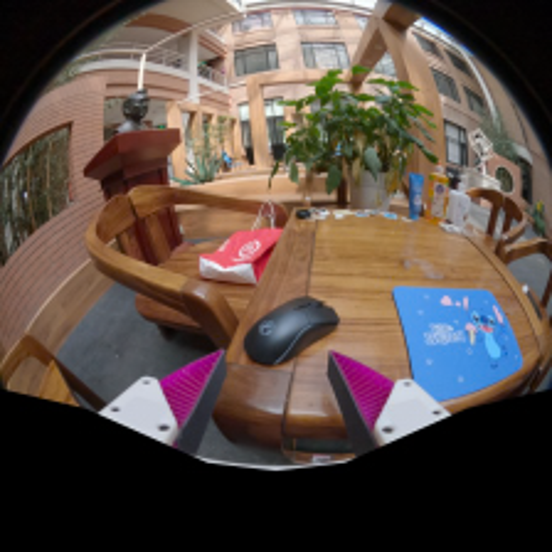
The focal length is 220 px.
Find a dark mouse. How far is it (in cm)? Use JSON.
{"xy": [289, 328], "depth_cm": 23.4}
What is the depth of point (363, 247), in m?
0.450
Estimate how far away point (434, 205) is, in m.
0.552
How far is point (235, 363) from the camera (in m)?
0.232
